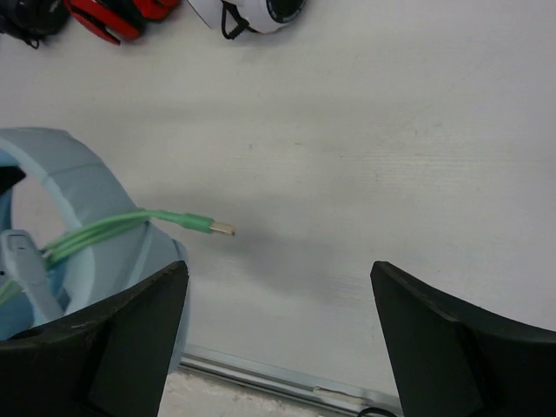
(1) Tell me by how much the surface at <399, 260> is farther from the camera than the surface at <69, 248>. No need to be exact. Tell me briefly.
Solution: Depth difference is 7 inches.
(2) Tell me by how much the surface at <232, 85> is farther from the camera than the surface at <520, 343>. No need to be exact. Tell me briefly.
Solution: Depth difference is 14 inches.
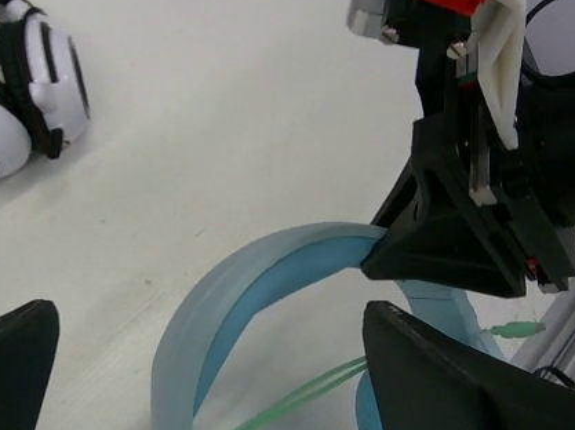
(3) Tell me by how much the surface at <4, 105> is farther from the camera than the surface at <469, 59>. No need to be exact. Tell me briefly.
Solution: Depth difference is 7 inches.
(4) Tell me by how much the surface at <272, 422> is farther from the camera than the surface at <519, 137>. No need to be exact. Tell me briefly.
Solution: Depth difference is 9 inches.
